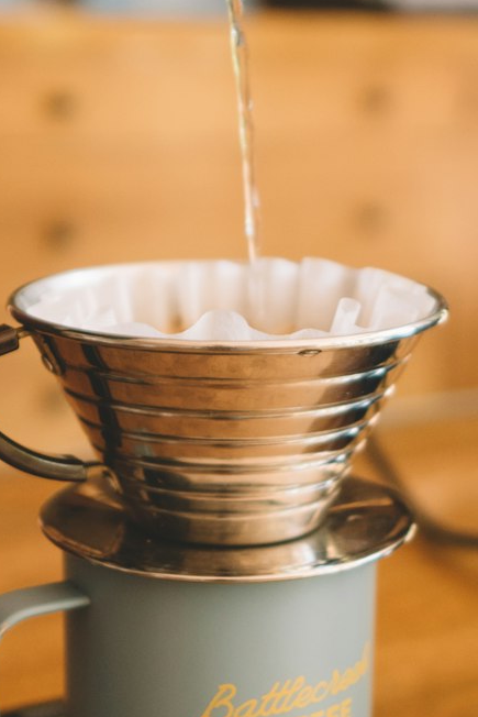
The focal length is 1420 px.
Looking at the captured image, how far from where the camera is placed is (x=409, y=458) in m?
0.99

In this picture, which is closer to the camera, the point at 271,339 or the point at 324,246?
the point at 271,339

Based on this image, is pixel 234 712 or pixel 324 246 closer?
pixel 234 712

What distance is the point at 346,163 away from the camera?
7.82 feet

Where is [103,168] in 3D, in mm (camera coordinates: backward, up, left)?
(-2177, 290, 207)

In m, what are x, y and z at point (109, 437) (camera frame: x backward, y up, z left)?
(-0.44, -0.02, 0.04)

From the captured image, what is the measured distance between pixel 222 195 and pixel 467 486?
1412mm

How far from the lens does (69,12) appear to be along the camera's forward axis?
2.11m

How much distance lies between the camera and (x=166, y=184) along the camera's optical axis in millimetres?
2237

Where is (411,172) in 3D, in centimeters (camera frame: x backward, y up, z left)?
(-246, 32, -30)

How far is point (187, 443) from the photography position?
0.42 metres

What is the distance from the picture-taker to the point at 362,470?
948mm

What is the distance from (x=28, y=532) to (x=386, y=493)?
37 centimetres

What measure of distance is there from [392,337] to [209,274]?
0.13 meters

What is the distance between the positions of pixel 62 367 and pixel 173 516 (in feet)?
0.19

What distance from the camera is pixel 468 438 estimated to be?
1038mm

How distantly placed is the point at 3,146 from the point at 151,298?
162 cm

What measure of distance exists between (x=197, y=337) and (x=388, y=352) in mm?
59

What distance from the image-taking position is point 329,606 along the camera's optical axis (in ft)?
1.48

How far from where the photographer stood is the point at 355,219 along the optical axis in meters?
2.43
